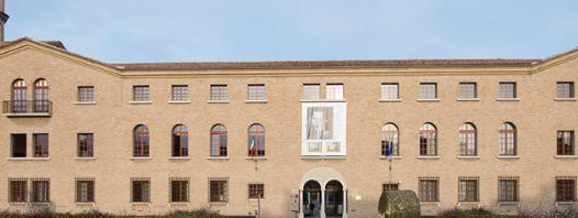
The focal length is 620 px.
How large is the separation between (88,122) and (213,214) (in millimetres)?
14144

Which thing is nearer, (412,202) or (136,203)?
(412,202)

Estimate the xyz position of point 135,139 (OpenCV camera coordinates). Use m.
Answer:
(-10.42, 2.06, 42.40)

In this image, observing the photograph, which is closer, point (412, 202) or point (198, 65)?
point (412, 202)

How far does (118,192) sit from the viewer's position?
42007 mm

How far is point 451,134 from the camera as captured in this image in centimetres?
4066

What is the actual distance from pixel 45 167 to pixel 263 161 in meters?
14.9

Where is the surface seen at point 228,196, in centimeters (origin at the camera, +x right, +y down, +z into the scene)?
(-405, 581, 4137)

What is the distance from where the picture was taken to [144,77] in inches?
1663

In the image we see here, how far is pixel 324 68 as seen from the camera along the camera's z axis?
136 feet

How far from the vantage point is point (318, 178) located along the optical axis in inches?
1620

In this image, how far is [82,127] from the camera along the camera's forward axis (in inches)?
1666

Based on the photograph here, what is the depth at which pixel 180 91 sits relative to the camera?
1669 inches

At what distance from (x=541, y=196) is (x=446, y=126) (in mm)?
7550

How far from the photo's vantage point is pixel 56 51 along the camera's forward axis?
42.3 m

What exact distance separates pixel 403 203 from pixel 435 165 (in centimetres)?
1456

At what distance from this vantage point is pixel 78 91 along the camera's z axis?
140 feet

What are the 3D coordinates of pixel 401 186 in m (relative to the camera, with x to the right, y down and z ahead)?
(7.41, 5.10, 40.74)

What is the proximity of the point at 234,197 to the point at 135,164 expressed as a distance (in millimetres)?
7089

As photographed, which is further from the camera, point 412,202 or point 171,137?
point 171,137

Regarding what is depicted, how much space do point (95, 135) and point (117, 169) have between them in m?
2.70
